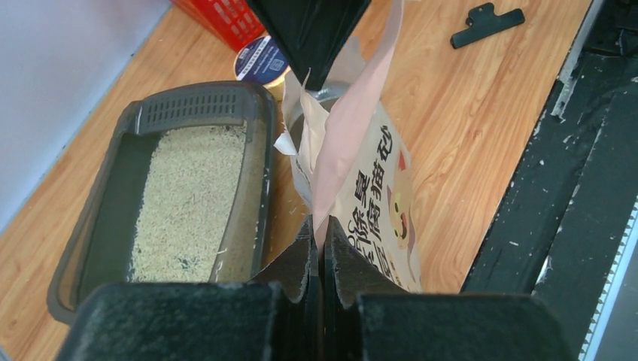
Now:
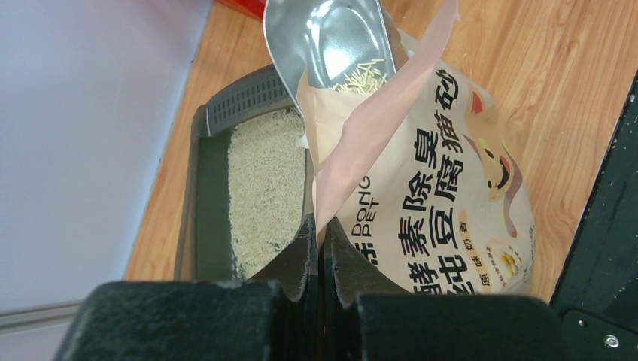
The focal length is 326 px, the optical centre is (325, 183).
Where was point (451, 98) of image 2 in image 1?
[387, 152]
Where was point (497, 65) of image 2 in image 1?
[421, 134]
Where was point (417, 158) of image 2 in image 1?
[355, 194]
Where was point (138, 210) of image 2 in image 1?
[16, 197]
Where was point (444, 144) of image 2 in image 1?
[372, 189]
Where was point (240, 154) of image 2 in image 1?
[165, 160]
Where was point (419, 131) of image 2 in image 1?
[359, 172]
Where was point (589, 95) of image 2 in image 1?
[484, 175]
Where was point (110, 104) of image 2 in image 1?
[17, 71]
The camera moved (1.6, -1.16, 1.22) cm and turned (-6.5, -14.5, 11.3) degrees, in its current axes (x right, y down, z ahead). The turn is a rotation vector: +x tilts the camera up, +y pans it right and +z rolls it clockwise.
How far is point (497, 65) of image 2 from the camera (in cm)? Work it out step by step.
Same point in image 1: (421, 134)
Lens distortion: small
Without the rotation = (421, 134) rotated by (6.5, 14.5, -11.3) degrees = (506, 58)
Parallax in x = 506 - 497 = 9 px, too small to triangulate
Estimated depth: about 37.2 cm
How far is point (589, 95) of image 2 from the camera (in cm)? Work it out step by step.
Same point in image 1: (484, 175)
Lens distortion: small
Without the rotation = (484, 175) rotated by (6.5, 14.5, -11.3) degrees = (597, 86)
Parallax in y = 86 - 95 = -9 px, too small to triangulate
Estimated depth: about 32.2 cm
